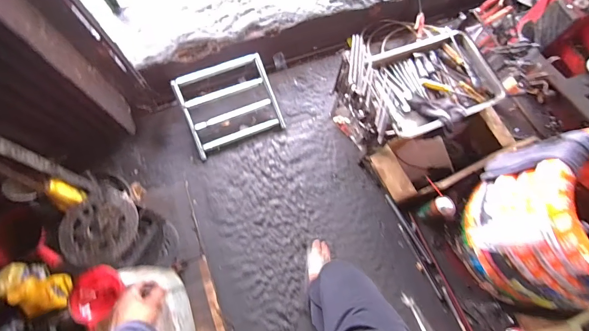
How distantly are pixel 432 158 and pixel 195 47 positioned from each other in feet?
3.852

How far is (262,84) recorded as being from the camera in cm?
157.1

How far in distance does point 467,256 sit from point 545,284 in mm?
273

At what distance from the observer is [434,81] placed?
4.035ft

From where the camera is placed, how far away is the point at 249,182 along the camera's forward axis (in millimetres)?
1511

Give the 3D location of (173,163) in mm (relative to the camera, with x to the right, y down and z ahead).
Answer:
(-538, -13, 1531)

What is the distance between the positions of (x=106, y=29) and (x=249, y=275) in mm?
1244

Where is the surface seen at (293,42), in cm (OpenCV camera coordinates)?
(-0.1, -62.5, 166.9)

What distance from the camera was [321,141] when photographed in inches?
62.41

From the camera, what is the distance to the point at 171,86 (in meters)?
1.515

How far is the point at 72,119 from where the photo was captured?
1355mm

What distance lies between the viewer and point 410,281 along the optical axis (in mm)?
1411

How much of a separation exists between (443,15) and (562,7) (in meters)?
0.579

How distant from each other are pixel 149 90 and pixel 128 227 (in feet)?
2.391

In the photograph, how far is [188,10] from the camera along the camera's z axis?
1.596m

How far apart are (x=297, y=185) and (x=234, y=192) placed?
0.280 meters

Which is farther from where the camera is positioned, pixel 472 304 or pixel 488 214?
pixel 472 304

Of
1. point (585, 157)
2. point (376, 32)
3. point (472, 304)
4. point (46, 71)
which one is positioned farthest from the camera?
point (376, 32)

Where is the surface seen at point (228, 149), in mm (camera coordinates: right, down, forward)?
(-300, -74, 1545)

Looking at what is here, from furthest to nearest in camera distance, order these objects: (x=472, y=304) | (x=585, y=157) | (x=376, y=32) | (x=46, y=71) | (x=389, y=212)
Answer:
(x=376, y=32), (x=389, y=212), (x=472, y=304), (x=46, y=71), (x=585, y=157)

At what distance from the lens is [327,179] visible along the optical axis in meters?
1.525

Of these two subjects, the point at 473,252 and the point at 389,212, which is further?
the point at 389,212
